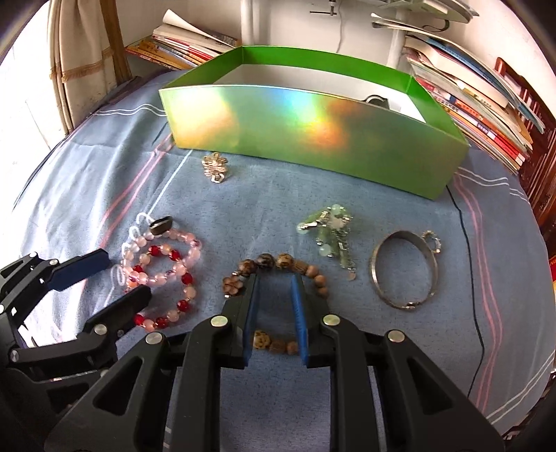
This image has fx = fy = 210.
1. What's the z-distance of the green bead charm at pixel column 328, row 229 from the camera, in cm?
It's about 14.3cm away.
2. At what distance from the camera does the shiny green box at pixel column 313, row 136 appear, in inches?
I'd say 6.2in.
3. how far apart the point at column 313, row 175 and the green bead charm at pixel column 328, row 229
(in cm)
Somewhere around 6.0cm.
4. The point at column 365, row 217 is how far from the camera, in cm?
Roughly 16.0cm.
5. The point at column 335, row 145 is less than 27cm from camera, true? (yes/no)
yes
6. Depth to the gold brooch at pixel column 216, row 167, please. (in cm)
Close to 17.1cm.
